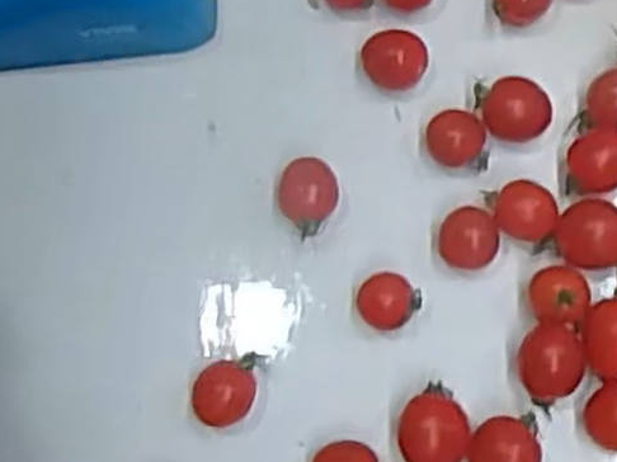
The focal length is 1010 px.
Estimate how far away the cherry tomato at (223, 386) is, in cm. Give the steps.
Edges: (222, 359), (222, 428)
Real span: about 3.0 cm
Span in the image = 428 - 359 = 69 px
Distance from the camera = focal length * real span / span in the image = 1010 * 3.0 / 69 = 43.9 cm
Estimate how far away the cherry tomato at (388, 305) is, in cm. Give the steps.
Edges: (354, 301), (422, 301)
Real span: about 3.0 cm
Span in the image = 422 - 354 = 68 px
Distance from the camera = focal length * real span / span in the image = 1010 * 3.0 / 68 = 44.6 cm
